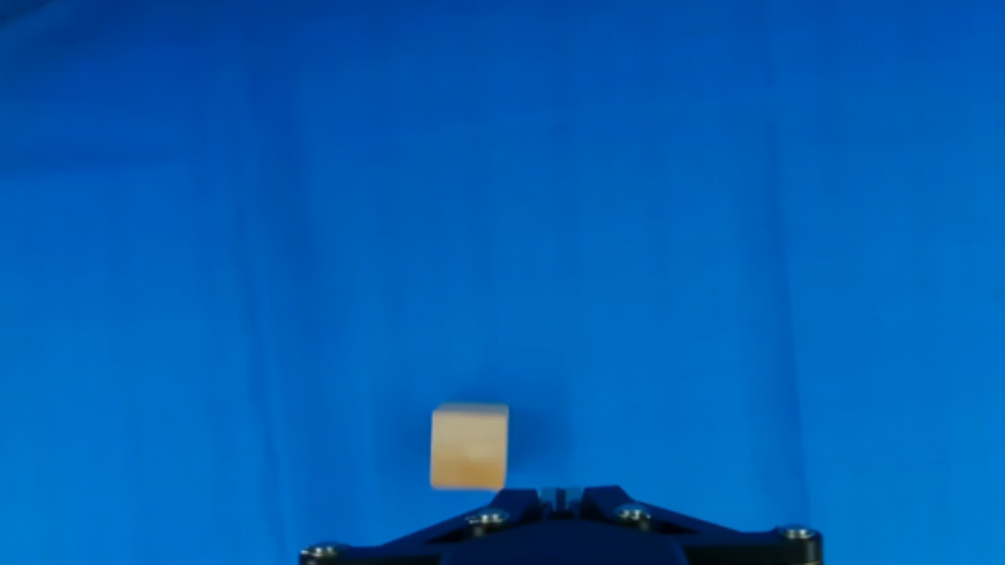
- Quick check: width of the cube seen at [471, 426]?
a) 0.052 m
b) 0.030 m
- b
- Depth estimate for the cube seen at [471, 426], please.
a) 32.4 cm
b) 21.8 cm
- a
